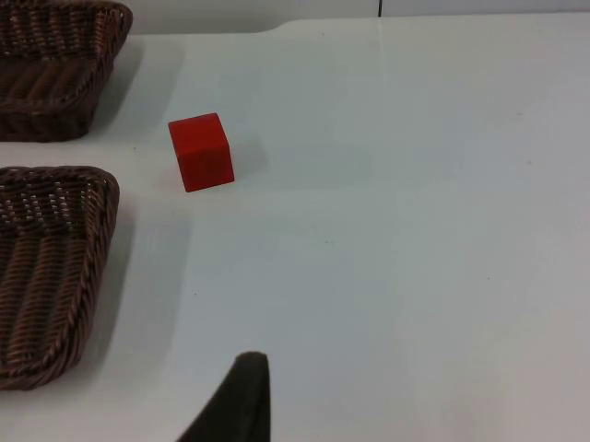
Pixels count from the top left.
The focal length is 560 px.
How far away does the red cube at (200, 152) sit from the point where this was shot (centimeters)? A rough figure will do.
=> Around 51 centimeters.
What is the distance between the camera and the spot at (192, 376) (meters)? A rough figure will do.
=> Around 0.42 meters.
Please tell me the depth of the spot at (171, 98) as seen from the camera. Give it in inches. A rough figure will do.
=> Around 25 inches.
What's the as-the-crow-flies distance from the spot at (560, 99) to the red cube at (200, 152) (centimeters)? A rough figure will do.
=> Around 39 centimeters.
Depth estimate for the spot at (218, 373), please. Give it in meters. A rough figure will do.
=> Around 0.42 meters.
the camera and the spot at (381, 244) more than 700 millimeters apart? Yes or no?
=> No.
